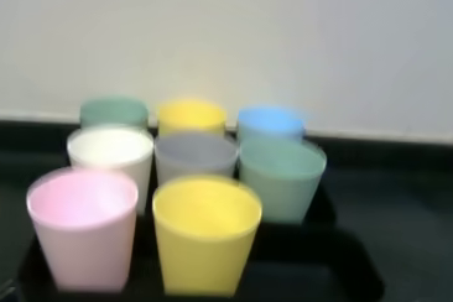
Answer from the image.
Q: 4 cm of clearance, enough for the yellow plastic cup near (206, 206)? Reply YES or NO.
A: NO.
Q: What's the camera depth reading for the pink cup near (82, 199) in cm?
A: 30.0
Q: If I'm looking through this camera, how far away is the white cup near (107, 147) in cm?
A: 37.6
